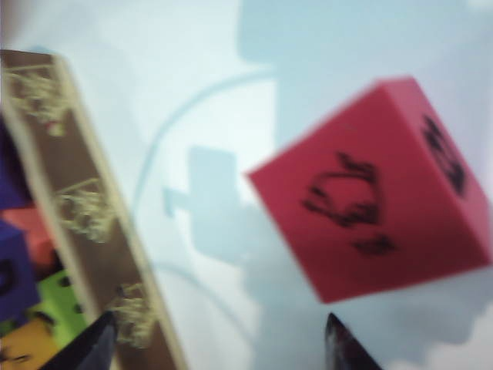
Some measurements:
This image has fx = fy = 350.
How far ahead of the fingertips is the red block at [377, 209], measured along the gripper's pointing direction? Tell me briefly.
Roughly 0.5 inches ahead of the tips.

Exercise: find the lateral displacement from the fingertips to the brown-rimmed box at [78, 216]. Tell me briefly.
Just about 3.8 inches left.

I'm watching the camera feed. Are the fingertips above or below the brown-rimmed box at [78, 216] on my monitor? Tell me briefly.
In the picture, the fingertips are below the brown-rimmed box at [78, 216].

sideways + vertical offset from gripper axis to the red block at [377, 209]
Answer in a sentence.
You'd move 1.6 inches right and 1.1 inches up.

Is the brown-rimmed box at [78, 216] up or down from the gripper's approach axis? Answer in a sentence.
Shift down.

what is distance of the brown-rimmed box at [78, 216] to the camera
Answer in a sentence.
That's 8.4 inches.

